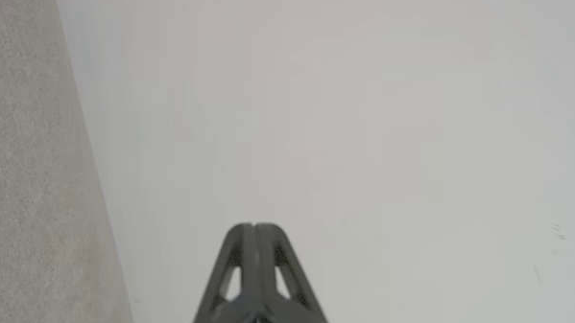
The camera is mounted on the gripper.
State how much farther from the camera the spot at (459,176) is than the spot at (81,11). I need it in centimetres. Answer in a sentence.
The front-to-back separation from the spot at (81,11) back to the spot at (459,176) is 13.4 cm.
Which has the larger depth value, the spot at (155,59) or the spot at (29,281)? Answer in a sentence.
Of the spot at (155,59) and the spot at (29,281), the more distant from the viewpoint is the spot at (155,59).
which is deeper the spot at (114,148) or the spot at (554,259)
Answer in a sentence.
Of the spot at (114,148) and the spot at (554,259), the more remote from the camera is the spot at (554,259).
Range to the spot at (237,98)? I need it in centimetres. Answer in a sentence.
The range from the camera to the spot at (237,98) is 58.8 cm.
I'd like to know the distance between the spot at (81,11) and the spot at (29,281). I need it in centimetres. Reply in plain English.
Straight-line distance, the spot at (81,11) to the spot at (29,281): 35.2 cm.
